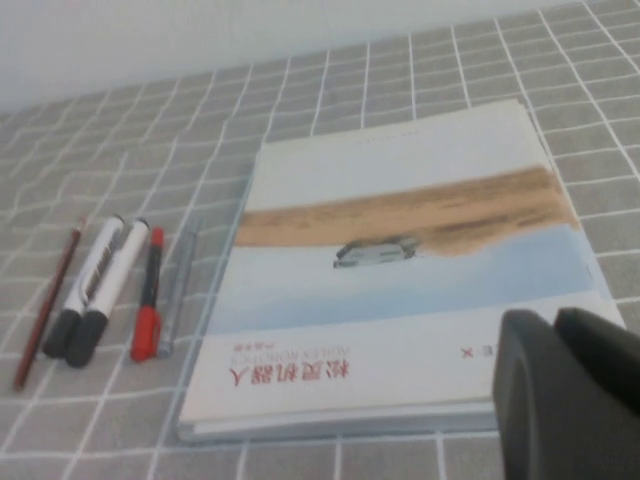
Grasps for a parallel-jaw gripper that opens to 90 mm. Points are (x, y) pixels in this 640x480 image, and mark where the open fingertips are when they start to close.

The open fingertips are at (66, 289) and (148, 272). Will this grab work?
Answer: Yes

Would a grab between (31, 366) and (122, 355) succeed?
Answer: No

